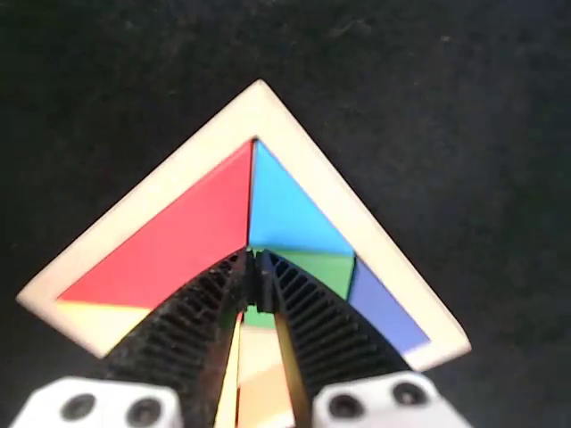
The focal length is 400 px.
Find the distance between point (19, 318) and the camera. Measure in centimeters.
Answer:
16.1 centimeters
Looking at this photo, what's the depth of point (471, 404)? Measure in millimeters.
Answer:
180 millimeters
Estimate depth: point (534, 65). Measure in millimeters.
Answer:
111 millimeters
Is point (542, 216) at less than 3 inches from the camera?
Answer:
no
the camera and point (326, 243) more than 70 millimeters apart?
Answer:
yes
